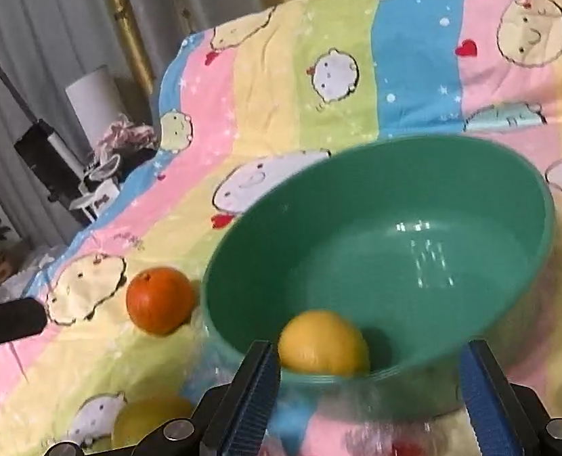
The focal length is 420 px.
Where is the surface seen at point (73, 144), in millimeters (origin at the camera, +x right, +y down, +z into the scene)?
(-871, -339, 1553)

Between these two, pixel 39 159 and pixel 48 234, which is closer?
pixel 39 159

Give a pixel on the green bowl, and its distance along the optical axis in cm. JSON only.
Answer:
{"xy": [517, 179], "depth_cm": 21.7}

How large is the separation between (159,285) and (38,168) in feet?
4.22

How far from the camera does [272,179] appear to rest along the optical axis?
53.5cm

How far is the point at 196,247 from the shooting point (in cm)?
46.2

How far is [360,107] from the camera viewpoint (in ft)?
1.82

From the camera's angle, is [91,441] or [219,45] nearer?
[91,441]

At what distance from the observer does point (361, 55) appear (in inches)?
20.65

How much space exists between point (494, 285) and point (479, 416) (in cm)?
17.9

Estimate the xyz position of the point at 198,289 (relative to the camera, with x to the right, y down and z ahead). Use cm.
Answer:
(-8.0, 5.8, 39.1)

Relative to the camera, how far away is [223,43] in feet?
2.25

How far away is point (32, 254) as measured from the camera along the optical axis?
2.15 meters

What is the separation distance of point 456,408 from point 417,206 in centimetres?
16.4

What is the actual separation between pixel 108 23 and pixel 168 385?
1326 millimetres

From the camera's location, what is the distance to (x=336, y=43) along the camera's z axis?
54.0 centimetres

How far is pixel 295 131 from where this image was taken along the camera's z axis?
2.038 ft

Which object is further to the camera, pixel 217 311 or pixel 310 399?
pixel 217 311
